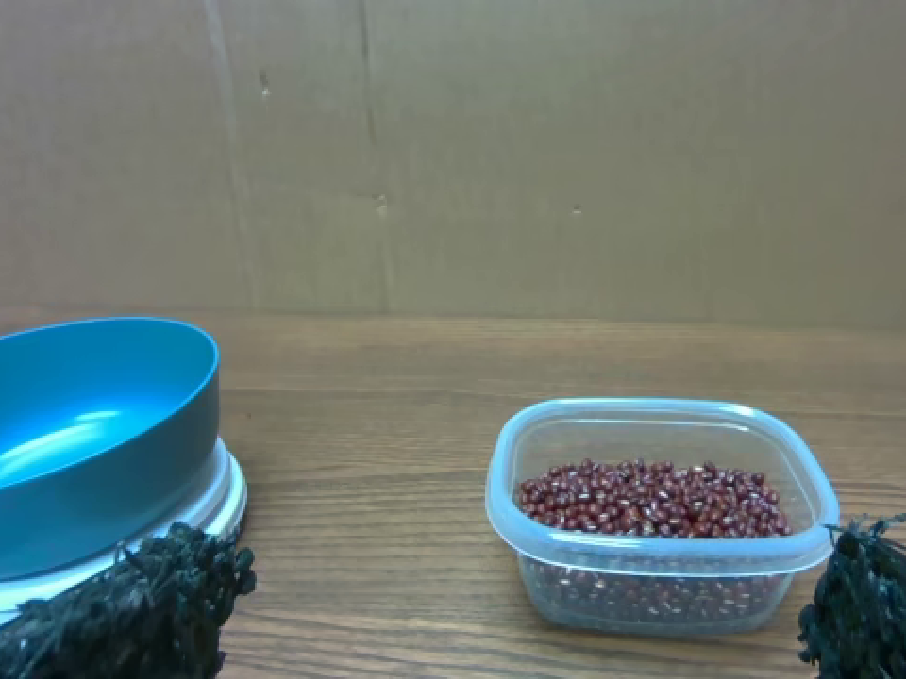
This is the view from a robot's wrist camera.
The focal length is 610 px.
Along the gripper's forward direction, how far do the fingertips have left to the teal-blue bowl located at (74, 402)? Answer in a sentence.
The along-axis distance from the fingertips to the teal-blue bowl located at (74, 402) works out to 24.7 centimetres.
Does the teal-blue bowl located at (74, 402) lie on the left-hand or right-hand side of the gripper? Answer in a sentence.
To reach the teal-blue bowl located at (74, 402), the hand has to go left.
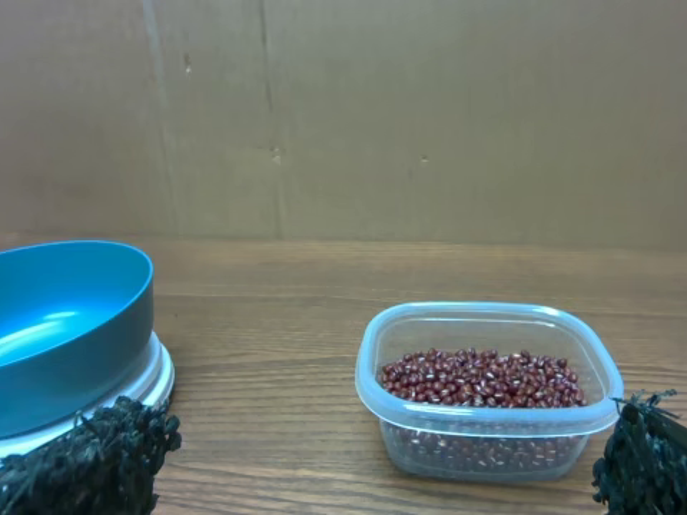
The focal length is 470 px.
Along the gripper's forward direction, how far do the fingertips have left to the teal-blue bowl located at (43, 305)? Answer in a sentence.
The along-axis distance from the fingertips to the teal-blue bowl located at (43, 305) works out to 24.7 centimetres.
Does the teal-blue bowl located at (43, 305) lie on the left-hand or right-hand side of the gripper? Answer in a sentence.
To reach the teal-blue bowl located at (43, 305), the hand has to go left.
